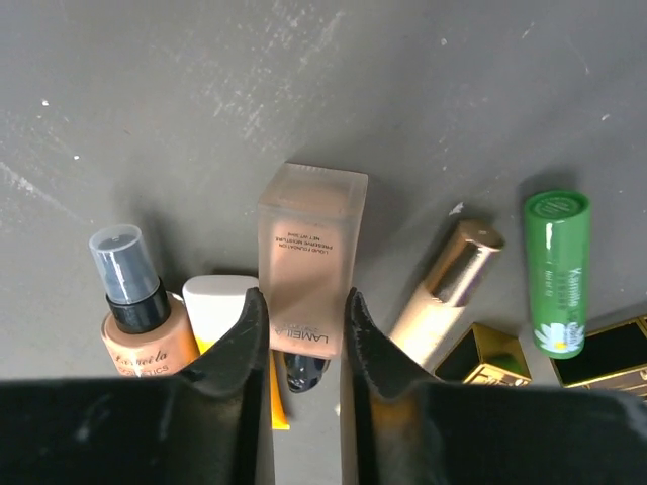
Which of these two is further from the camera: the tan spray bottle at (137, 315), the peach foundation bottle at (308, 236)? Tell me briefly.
Probably the tan spray bottle.
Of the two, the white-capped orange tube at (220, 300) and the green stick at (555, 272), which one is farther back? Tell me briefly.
The more distant is the white-capped orange tube.
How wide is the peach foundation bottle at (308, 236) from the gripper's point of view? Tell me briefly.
That'd be about 3.1cm.
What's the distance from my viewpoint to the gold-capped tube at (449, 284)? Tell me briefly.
Estimated at 14.5cm.
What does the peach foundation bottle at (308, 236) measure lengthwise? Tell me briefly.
6.8cm or so.
